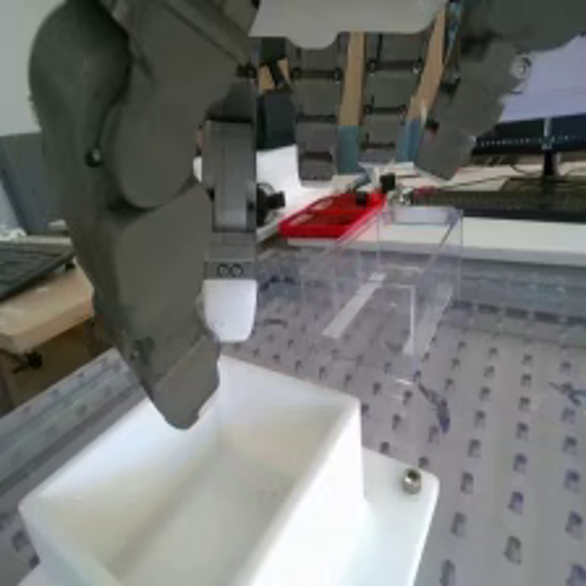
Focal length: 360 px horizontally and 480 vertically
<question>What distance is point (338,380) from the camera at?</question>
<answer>Looks like 30.5 centimeters.</answer>
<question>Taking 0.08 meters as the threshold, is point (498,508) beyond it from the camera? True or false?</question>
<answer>true</answer>
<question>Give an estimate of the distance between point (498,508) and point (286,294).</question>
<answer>The distance is about 32.2 centimeters.</answer>
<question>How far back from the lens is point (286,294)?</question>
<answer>I'd say 47.4 centimeters.</answer>
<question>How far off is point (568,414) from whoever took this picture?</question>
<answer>About 23.4 centimeters from the camera.</answer>
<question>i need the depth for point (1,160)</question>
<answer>Estimated at 105.1 centimeters.</answer>
